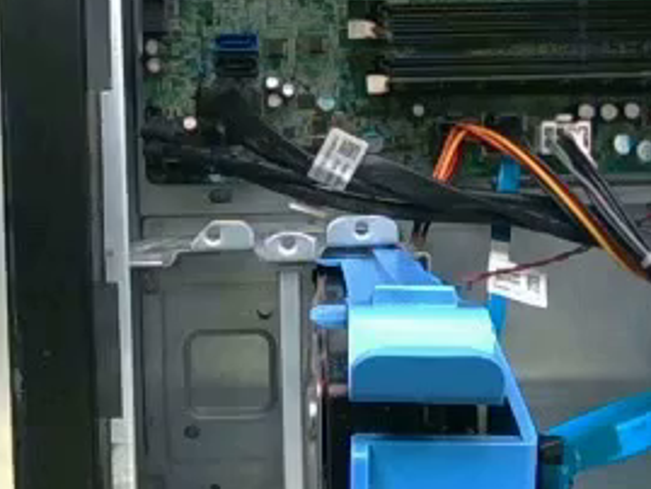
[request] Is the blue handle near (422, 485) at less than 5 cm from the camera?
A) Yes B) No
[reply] B
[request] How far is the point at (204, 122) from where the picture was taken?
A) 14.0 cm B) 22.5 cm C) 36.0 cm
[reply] C
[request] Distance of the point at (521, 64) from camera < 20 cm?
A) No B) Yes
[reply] A
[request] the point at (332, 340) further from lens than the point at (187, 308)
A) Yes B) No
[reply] B
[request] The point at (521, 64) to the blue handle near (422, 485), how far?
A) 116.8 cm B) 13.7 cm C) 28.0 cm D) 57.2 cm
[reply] C
